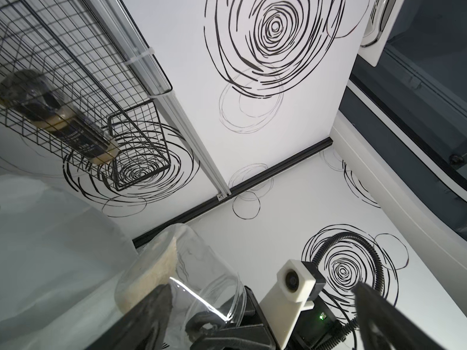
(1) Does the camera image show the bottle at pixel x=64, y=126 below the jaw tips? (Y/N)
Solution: N
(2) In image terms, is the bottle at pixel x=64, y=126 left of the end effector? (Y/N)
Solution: Y
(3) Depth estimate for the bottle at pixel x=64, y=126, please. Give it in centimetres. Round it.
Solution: 21 cm
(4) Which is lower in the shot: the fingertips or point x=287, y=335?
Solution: point x=287, y=335
